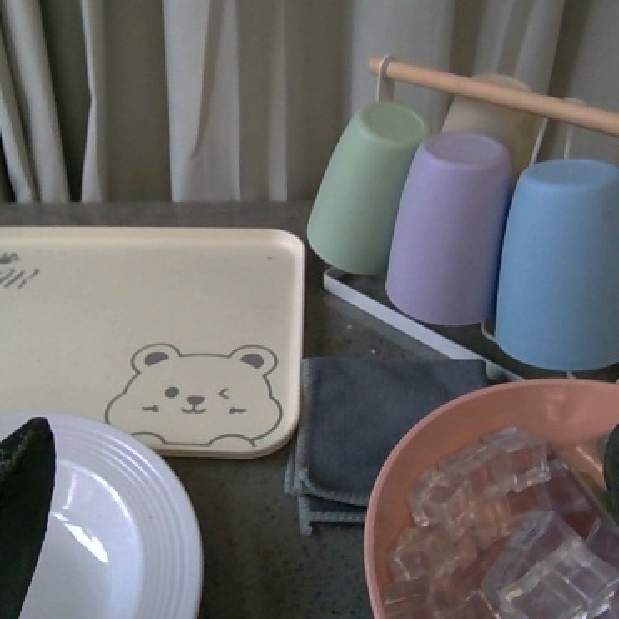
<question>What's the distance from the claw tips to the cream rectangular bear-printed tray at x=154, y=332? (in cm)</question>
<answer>41.6 centimeters</answer>
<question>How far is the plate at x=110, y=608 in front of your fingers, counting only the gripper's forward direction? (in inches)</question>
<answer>4.7 inches</answer>
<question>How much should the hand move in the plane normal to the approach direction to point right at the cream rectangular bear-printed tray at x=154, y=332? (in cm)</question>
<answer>10.1 centimeters left, 21.0 centimeters down</answer>
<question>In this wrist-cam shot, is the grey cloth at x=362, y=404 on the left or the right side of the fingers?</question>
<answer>right</answer>
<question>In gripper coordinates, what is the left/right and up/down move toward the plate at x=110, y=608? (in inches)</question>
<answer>3.4 inches left, 8.5 inches down</answer>
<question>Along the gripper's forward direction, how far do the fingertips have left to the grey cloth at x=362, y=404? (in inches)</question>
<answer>9.8 inches</answer>
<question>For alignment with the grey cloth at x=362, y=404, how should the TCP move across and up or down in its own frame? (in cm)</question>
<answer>4.6 centimeters right, 20.0 centimeters down</answer>
